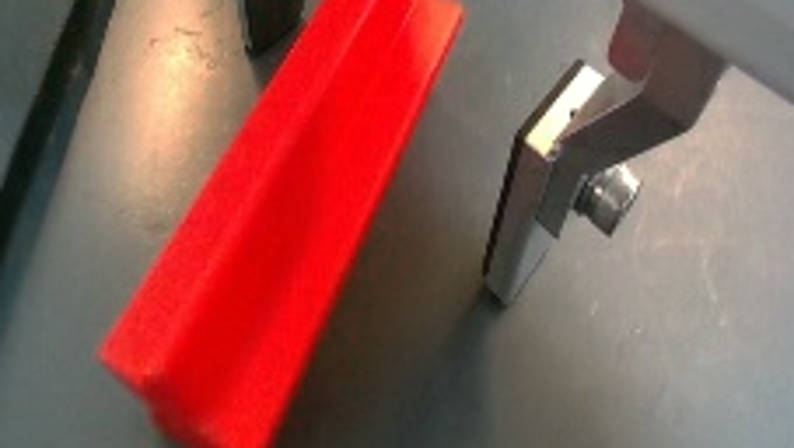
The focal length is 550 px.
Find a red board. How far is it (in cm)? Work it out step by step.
Pixel: (222, 330)
Edge pixels: (230, 153), (362, 237)
Apparent size = √((362 − 230)² + (237 − 153)²) = 156 px
Physical size ≈ 3.0 cm
Distance from the camera = focal length × physical size ÷ apparent size = 550 × 3.0 ÷ 156 = 10.6 cm
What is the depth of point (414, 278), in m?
0.13
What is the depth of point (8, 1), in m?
0.15
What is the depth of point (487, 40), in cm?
17.0
